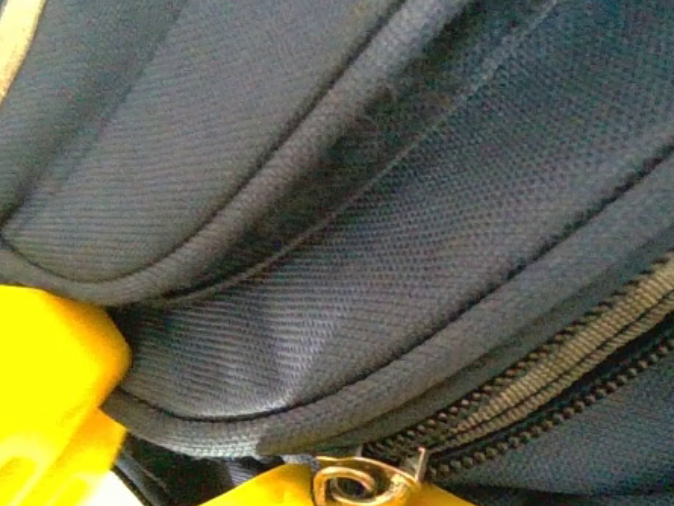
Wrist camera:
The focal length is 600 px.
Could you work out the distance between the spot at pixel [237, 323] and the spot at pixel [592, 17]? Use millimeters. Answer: about 62 mm
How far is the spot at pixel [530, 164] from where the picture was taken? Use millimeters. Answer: about 71 mm
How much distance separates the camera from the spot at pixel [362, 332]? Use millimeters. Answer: about 79 mm
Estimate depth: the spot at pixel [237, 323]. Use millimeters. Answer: about 90 mm
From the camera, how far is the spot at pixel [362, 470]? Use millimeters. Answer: about 87 mm
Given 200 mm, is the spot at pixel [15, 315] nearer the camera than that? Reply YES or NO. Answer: YES
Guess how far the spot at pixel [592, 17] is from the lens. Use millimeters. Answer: about 68 mm
